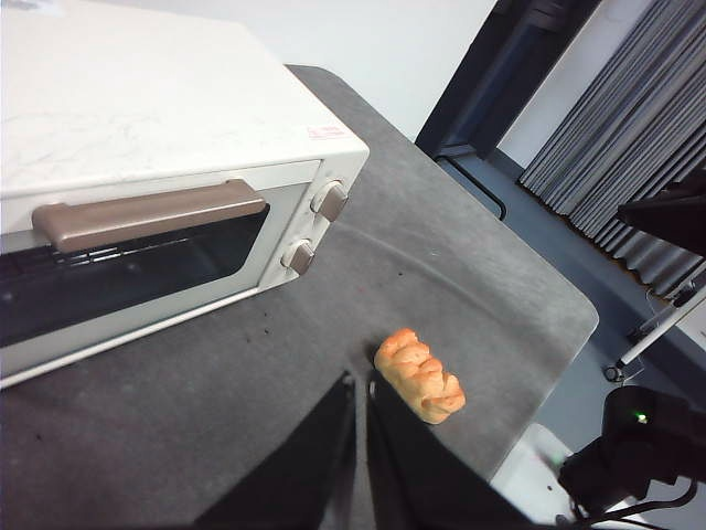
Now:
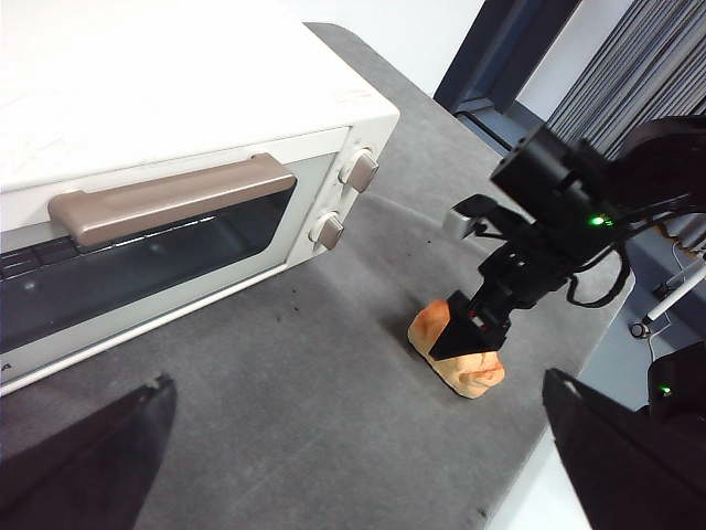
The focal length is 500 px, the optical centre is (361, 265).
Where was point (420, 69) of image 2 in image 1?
[403, 113]
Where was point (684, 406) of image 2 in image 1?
[632, 435]
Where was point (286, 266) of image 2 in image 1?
[258, 289]
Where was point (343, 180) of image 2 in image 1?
[315, 209]
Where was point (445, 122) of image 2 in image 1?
[422, 163]
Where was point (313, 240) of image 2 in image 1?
[285, 265]
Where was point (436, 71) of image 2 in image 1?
[417, 116]
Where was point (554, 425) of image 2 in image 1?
on the gripper
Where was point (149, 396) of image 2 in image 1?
on the gripper
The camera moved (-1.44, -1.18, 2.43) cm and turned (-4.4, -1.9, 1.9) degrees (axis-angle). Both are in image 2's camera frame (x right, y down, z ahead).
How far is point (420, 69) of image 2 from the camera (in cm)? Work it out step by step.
Match in image 1: (403, 113)
Lens distortion: small
Corrected for the turn = (403, 113) rotated by (4.4, 1.9, -1.9) degrees = (415, 68)
Disparity in x = 415 - 420 = -5 px, too small to triangulate
Estimated depth ≈ 150.3 cm
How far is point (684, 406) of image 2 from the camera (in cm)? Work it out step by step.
Match in image 1: (632, 435)
Lens distortion: small
Corrected for the turn = (632, 435) rotated by (4.4, 1.9, -1.9) degrees = (652, 387)
Disparity in x = 652 - 684 = -32 px
Pixels from centre = 652 - 361 = 291 px
Depth = (focal length · move right - pixels from centre · move ahead) / disparity = (500 · (-1.44) - 291 · 2.43) / (-32) = (-720 - 707.13) / (-32) = -1427.13 / (-32) = 44.6 cm
